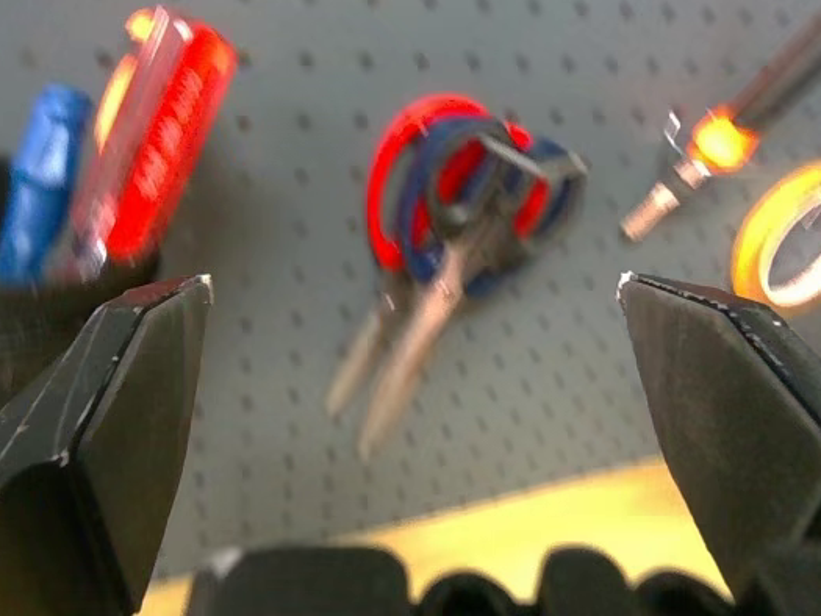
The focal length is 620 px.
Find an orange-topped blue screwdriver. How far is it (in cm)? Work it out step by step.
Location: (33, 186)
Edges: (9, 178), (72, 193)
Apparent size = sqrt((72 - 9)**2 + (193 - 178)**2) = 65 px
Actual size ~ 2.0 cm
Depth = focal length * actual size / apparent size = 620 * 2.0 / 65 = 19.1 cm
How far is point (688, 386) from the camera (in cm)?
8.7
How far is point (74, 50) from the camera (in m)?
0.213
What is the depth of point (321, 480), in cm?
35.0
